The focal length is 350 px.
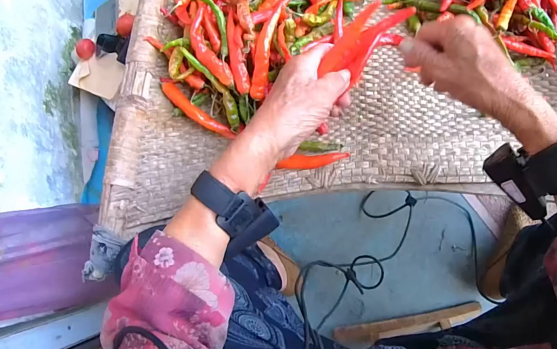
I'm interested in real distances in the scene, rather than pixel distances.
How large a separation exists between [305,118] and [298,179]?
116 millimetres

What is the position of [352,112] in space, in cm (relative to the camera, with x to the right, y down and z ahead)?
(8.6, -7.4, 40.7)

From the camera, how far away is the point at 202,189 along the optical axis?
28.5 cm

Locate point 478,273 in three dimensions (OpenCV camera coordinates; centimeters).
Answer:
(40.0, 20.2, 60.8)

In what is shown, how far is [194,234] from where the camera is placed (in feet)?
0.911

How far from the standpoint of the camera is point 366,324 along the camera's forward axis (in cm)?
67.5

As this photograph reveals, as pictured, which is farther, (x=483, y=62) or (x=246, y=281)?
(x=246, y=281)

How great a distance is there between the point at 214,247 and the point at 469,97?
23.3cm

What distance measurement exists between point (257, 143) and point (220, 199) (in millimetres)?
53

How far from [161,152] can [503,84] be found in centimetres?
37.4

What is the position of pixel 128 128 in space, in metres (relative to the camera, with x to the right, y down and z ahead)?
(-0.183, -0.055, 0.392)

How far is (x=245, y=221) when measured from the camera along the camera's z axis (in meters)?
0.299

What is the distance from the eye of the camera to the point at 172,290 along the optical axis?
0.259 m

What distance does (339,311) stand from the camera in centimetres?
70.7

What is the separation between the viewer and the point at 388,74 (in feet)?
1.310

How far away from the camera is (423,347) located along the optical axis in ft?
1.122

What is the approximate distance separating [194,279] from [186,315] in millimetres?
33

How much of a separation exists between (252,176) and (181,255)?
0.087 metres

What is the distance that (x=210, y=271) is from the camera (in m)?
0.281
